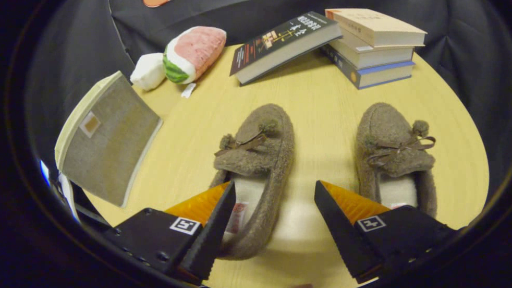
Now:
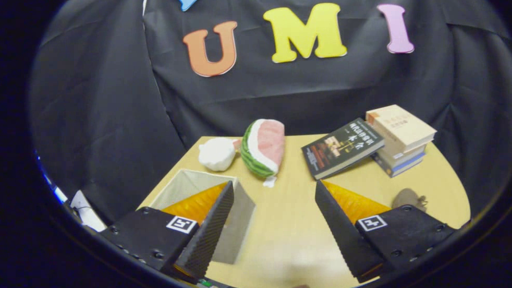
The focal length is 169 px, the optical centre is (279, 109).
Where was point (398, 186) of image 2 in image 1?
[369, 100]
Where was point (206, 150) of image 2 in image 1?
[138, 68]
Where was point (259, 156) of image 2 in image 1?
[173, 56]
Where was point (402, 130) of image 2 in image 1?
[371, 22]
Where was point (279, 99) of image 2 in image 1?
[225, 12]
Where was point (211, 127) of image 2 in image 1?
hidden
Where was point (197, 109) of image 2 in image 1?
[151, 41]
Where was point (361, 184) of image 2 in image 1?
[307, 94]
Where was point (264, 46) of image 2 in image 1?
out of view
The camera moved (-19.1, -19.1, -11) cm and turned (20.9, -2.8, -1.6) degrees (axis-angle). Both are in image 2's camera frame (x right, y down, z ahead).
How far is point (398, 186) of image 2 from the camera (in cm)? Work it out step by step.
Same point in image 1: (369, 100)
Lens distortion: too large to triangulate
Depth ≈ 37.0 cm
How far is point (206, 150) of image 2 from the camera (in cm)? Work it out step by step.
Same point in image 1: (138, 68)
Lens distortion: too large to triangulate
Depth ≈ 58.1 cm
